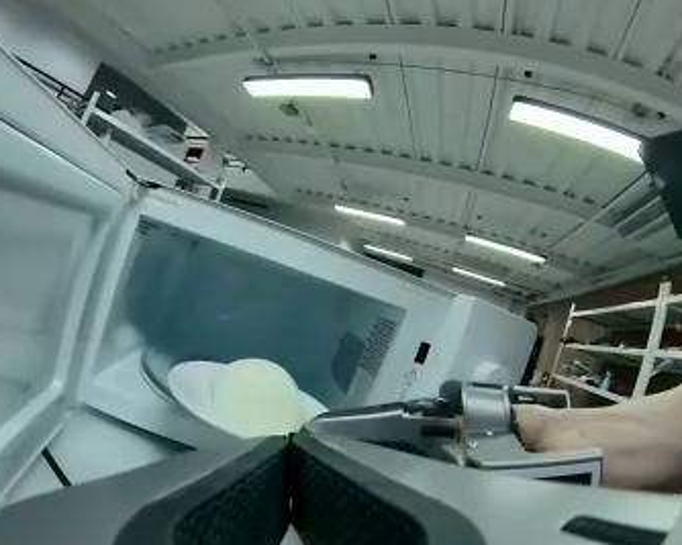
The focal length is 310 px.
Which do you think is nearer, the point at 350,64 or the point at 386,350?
the point at 386,350

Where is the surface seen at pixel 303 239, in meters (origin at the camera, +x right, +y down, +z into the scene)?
(-0.034, -0.030, 0.278)

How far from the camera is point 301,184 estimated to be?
14.411ft

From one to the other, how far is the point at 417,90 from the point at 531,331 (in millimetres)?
2589

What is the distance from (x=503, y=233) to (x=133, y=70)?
499.3cm

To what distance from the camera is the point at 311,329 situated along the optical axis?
1.749ft

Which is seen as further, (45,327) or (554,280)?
(554,280)

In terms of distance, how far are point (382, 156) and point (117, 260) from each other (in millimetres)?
3610

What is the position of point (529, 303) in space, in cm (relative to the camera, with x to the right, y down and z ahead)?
(274.2, 41.6, 422.6)

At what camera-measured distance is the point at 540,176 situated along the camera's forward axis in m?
2.82

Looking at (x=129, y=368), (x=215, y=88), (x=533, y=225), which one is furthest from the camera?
(x=533, y=225)

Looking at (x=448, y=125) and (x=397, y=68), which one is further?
(x=448, y=125)

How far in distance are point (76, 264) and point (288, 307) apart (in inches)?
14.85

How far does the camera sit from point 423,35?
168.1 cm

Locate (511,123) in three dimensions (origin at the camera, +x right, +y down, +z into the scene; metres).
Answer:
(1.422, -1.205, 2.307)

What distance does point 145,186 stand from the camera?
0.24 meters

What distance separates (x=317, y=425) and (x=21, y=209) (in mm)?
219

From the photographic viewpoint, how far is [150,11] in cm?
181.7

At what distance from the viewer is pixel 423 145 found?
311.5 cm

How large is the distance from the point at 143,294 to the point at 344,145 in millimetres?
3632

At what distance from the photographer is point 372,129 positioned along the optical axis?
3.09 m

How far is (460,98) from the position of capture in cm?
226.9

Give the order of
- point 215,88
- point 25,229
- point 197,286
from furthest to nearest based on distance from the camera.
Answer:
point 215,88 → point 197,286 → point 25,229
